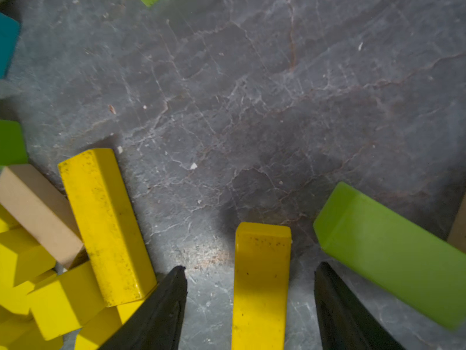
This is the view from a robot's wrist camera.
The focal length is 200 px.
Q: With respect to the picture, does the yellow bar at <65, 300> head down or up to reach the yellow block at <263, 242>?
A: Up.
Q: Can you say whether moving the gripper left would take it toward the yellow bar? (Y/N)
A: Y.
Q: Is the gap between the gripper fingertips and the green cube at <409, 261> at most 3 centimetres, measured in a straight line? (Y/N)
A: N.
Q: What horizontal direction, left or right, takes the green cube at <409, 261> to the yellow block at <263, 242> in this picture?
A: Left.
